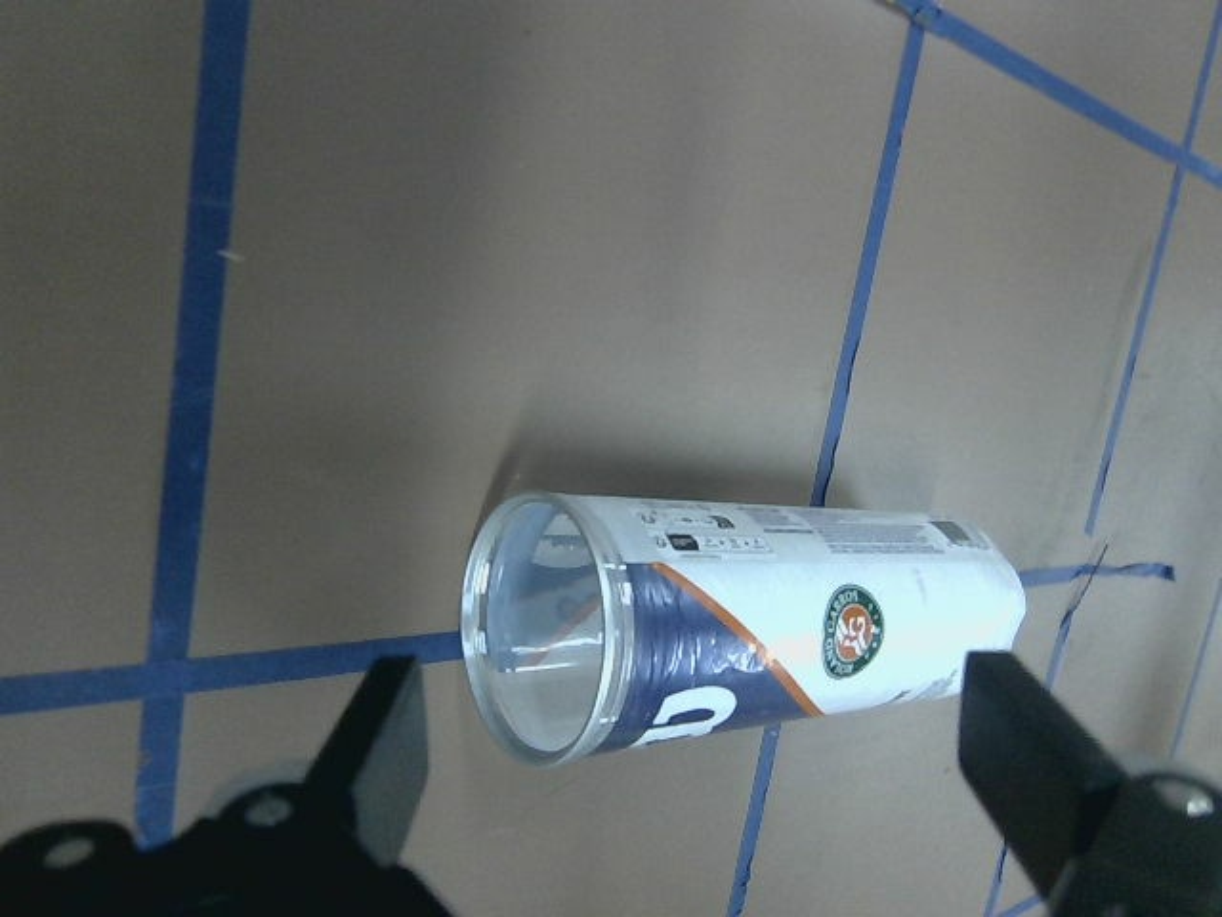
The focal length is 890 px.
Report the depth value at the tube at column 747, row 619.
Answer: About 0.249 m
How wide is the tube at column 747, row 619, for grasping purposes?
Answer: About 0.067 m
